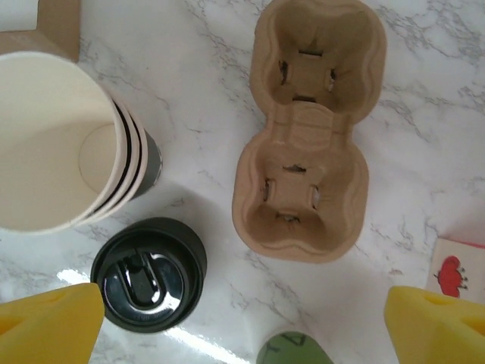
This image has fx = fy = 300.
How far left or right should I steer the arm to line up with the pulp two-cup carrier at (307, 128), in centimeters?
Probably 4.8 cm right.
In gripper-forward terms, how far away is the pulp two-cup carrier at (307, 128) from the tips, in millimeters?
Still 160 mm.
